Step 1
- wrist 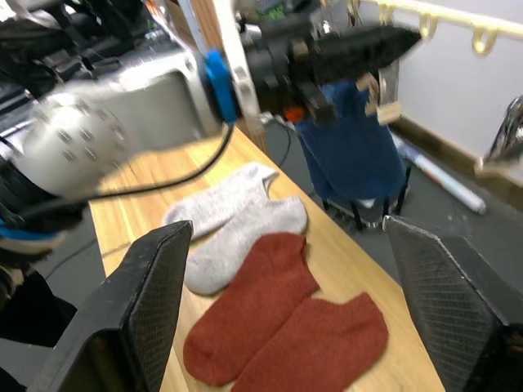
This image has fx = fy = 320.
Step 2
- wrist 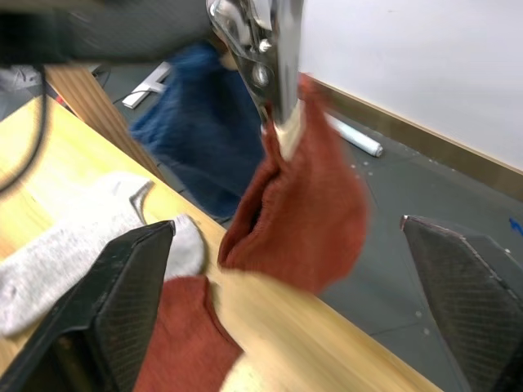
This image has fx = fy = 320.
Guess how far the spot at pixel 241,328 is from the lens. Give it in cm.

It's roughly 26.5 centimetres from the lens.

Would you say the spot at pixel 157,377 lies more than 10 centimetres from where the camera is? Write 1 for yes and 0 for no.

1

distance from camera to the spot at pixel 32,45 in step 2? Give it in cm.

10.2 centimetres, roughly.

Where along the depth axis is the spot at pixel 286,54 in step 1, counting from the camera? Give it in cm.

19.6 centimetres or so.

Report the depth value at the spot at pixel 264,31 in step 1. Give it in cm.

Roughly 20.1 centimetres from the viewpoint.

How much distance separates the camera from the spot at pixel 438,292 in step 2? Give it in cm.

About 8.4 centimetres.

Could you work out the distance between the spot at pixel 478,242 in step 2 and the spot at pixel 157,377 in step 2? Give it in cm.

Roughly 25.6 centimetres.

